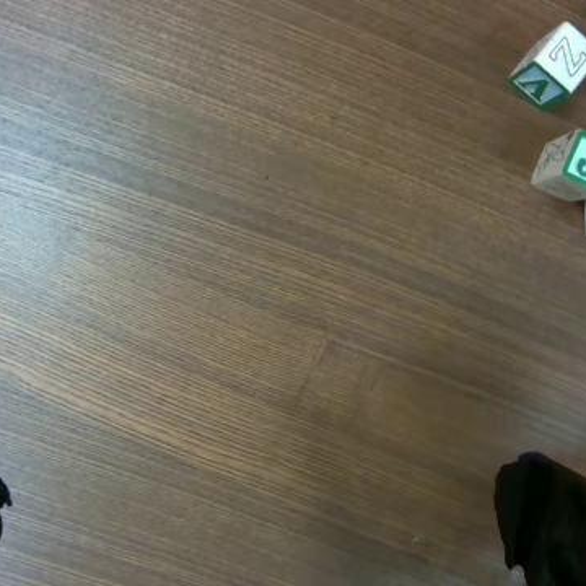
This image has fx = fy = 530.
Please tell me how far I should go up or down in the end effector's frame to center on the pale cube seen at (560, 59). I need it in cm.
Up: 6.1 cm
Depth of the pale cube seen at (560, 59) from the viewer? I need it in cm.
Roughly 30.4 cm
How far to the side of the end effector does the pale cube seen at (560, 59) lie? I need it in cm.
Right: 17.7 cm
